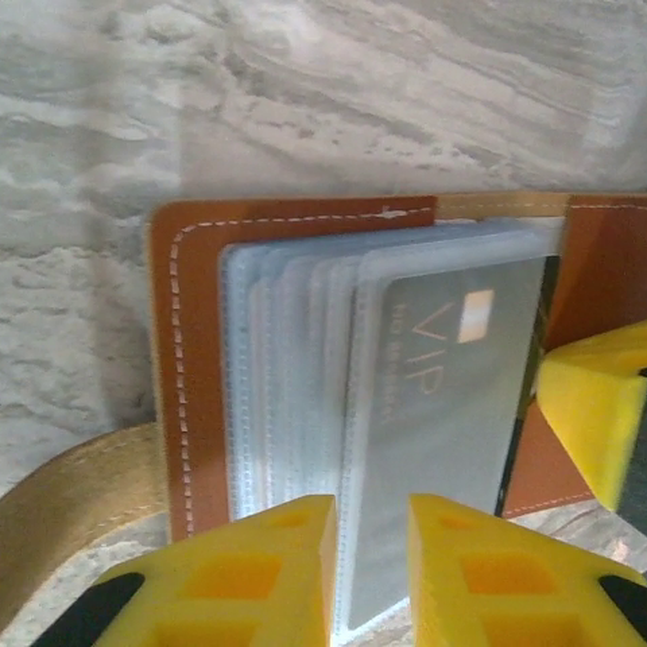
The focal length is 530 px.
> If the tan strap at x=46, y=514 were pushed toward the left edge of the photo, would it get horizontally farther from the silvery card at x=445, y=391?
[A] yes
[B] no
A
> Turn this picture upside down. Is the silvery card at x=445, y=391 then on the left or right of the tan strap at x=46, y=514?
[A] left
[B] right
A
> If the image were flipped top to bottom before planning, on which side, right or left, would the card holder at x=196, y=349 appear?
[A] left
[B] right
A
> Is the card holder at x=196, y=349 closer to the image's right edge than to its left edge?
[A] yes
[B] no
B
